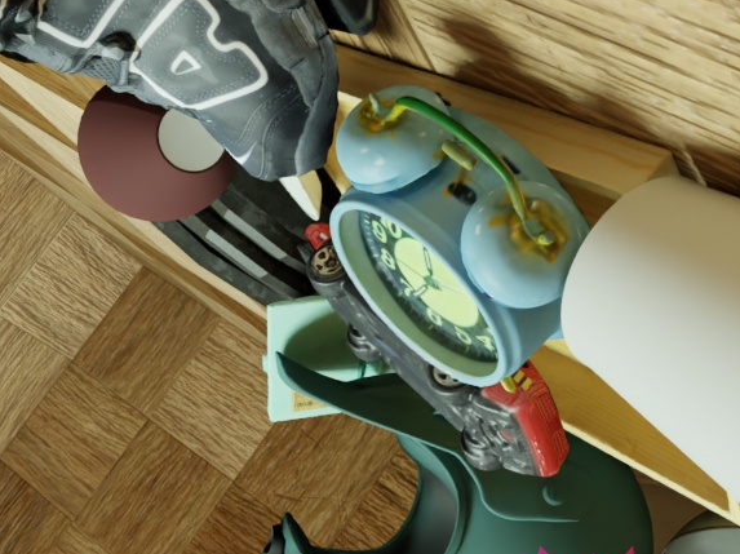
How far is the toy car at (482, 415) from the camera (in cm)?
64.1
